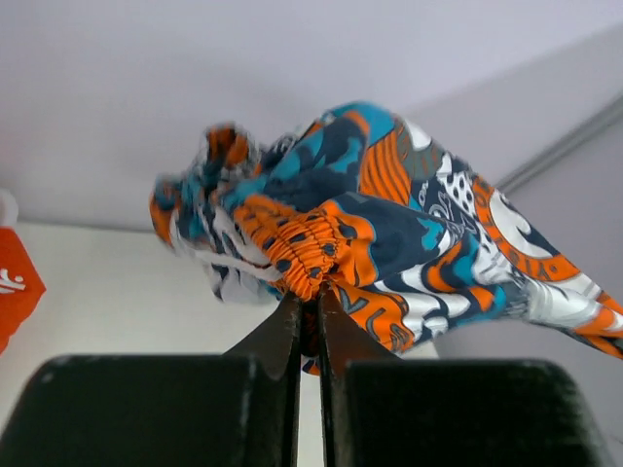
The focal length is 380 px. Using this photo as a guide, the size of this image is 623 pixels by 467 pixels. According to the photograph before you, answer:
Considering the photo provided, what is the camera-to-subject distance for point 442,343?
0.989m

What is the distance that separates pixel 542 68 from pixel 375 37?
1.022 feet

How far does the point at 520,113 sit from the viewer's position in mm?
681

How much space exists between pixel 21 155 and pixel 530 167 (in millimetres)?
949

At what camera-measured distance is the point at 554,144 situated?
0.819 meters

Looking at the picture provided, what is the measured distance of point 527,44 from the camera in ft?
1.775

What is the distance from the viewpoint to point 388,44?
19.08 inches

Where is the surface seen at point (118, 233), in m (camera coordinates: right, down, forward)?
(-0.313, -0.007, 0.627)

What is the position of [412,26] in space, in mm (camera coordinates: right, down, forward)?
(127, -261, 470)

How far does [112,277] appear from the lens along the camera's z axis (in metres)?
0.588

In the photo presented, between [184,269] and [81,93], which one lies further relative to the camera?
[184,269]

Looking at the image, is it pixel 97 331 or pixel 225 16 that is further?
pixel 97 331

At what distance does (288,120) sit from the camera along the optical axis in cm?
55.8

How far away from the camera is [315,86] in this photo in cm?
51.7

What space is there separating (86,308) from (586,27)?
823 mm

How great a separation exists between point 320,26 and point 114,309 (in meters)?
0.479

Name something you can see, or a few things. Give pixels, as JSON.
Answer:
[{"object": "orange elastic waistband", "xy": [308, 255]}]

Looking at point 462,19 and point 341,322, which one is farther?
point 462,19
